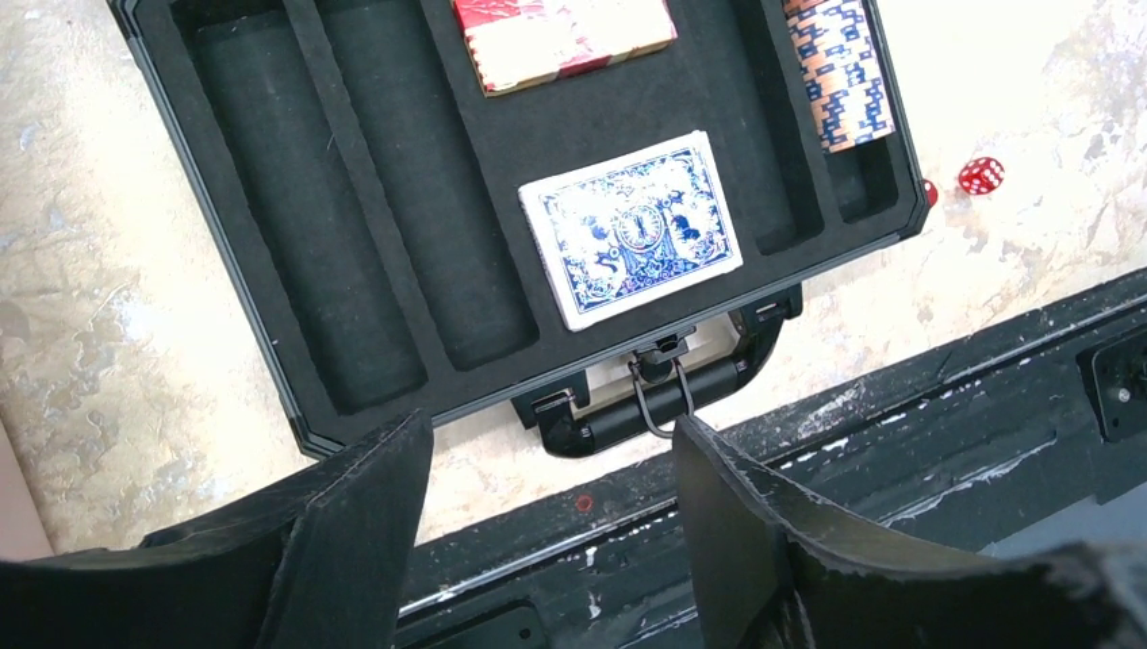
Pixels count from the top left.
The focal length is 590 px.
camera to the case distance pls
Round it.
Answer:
9 inches.
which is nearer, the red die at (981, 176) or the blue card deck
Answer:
The blue card deck.
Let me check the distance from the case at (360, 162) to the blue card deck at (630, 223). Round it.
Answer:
5 inches.
